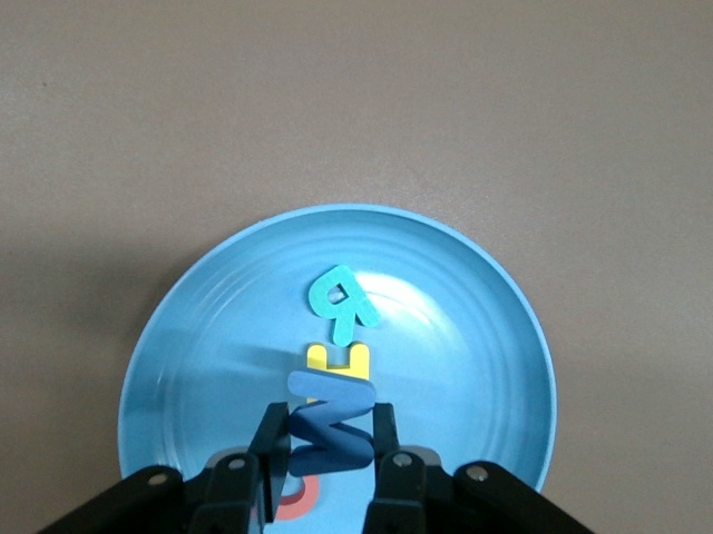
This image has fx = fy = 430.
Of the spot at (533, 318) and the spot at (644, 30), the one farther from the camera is the spot at (644, 30).
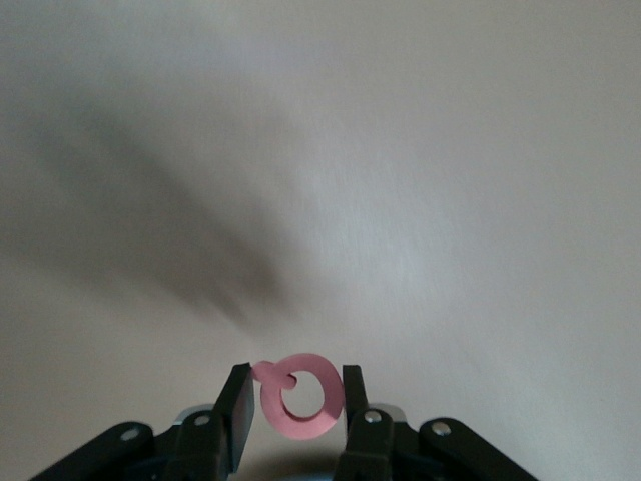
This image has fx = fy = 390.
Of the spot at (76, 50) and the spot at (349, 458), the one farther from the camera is the spot at (76, 50).
